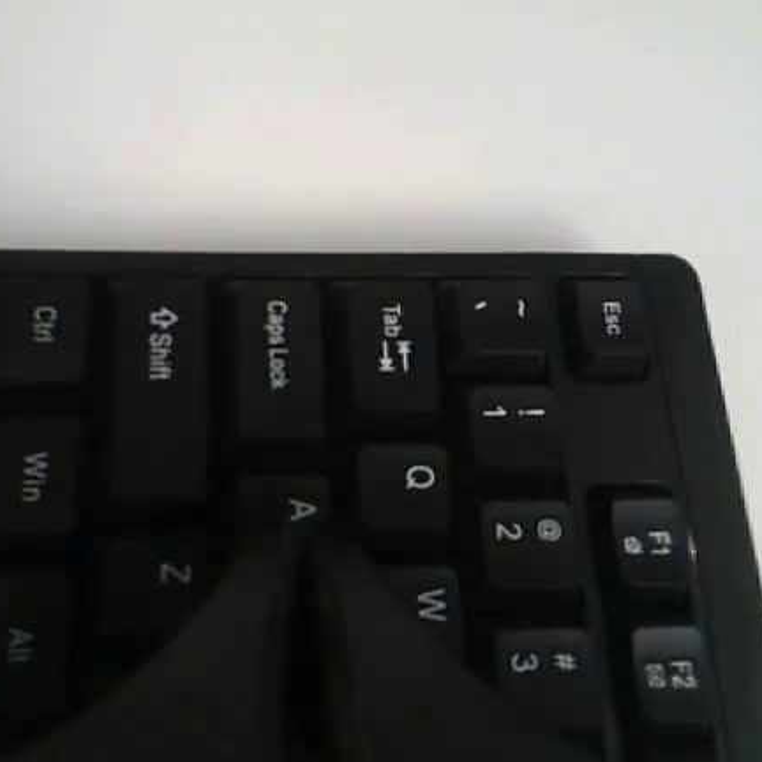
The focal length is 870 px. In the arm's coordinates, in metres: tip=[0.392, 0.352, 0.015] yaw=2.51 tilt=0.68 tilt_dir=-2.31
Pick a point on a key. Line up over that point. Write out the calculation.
Key: at (295, 503)
Where the gripper would land: (281, 638)
Error right in the image ≈ 0.000 m
Error up in the image ≈ 0.019 m
Image right, in the arm's axes = (cos(yaw), sin(yaw)) = (cos(2.51), sin(2.51)) = (-0.807, 0.590)
Image up, in the arm's axes = (-sin(yaw), cos(yaw)) = (-0.590, -0.807)
Move = error right × image right + error up × image up = 0.000 × (-0.807, 0.590) + 0.019 × (-0.590, -0.807) = (-0.011, -0.015) m
Target = tip + move = (0.392, 0.352) + (-0.011, -0.015) = (0.381, 0.337) m
Length of the move = √((-0.011)² + (-0.015)²) = 0.019 m
Lined up to begin with (within 0.02 m)? 0.019 < 0.02, so yes
